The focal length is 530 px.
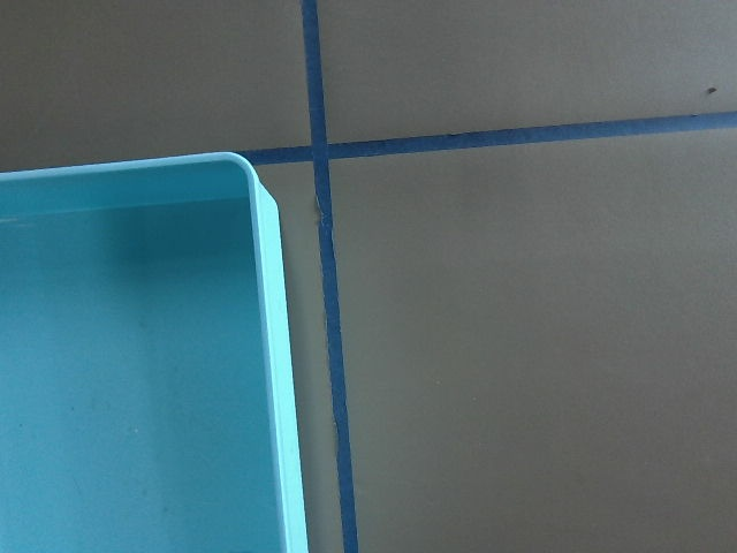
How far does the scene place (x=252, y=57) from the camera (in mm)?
351

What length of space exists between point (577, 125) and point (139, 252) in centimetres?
30.3

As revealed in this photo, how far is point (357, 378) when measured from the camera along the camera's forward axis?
363mm

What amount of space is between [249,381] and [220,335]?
3.7 cm

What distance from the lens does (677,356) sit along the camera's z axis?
0.358 meters

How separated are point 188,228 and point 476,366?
21.5cm

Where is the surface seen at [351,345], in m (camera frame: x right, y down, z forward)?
(-0.012, 0.048, 0.362)

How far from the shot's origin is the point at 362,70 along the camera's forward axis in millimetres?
350

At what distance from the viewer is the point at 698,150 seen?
0.349m

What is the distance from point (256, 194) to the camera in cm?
25.9

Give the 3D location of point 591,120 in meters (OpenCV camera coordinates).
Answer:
(0.145, -0.101, 0.349)

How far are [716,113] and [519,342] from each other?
0.197 meters

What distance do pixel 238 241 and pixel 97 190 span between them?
0.295ft

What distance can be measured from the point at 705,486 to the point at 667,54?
0.957ft

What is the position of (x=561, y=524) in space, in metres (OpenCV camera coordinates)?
(0.132, 0.173, 0.367)

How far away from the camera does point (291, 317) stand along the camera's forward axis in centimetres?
36.1

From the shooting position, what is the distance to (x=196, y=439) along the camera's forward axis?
0.365 metres

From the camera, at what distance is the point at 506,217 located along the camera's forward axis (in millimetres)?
354
